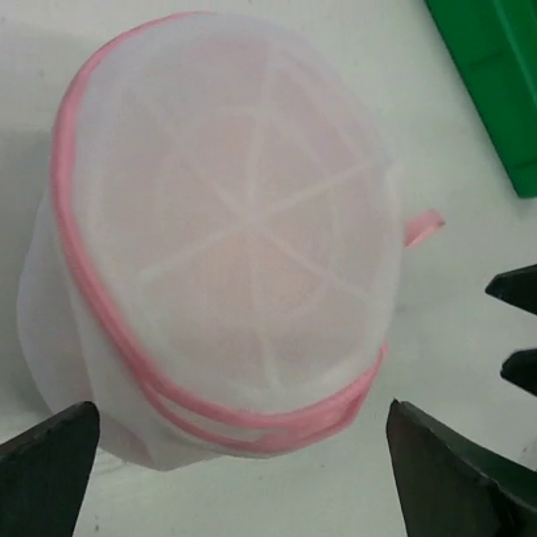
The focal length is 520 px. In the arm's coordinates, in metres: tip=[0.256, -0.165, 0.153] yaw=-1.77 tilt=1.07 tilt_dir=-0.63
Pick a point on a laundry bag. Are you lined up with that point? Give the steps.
Laundry bag: pixel (188, 289)
Spot straight below the gripper: (220, 402)
Error right in the image ≈ -0.011 m
Error up in the image ≈ 0.034 m
Image right, in the arm's axes = (cos(yaw), sin(yaw)) = (cos(-1.77), sin(-1.77)) = (-0.198, -0.980)
Image up, in the arm's axes = (-sin(yaw), cos(yaw)) = (0.980, -0.198)
Move = error right * image right + error up * image up = -0.011 * (-0.198, -0.980) + 0.034 * (0.980, -0.198) = (0.035, 0.004) m
Goal = tip + move = (0.256, -0.165) + (0.035, 0.004) = (0.291, -0.161) m
Distance to move = sqrt(0.035^2 + 0.004^2) = 0.035 m
Lined up (within 0.02 m)? 0.035 >= 0.02, so no
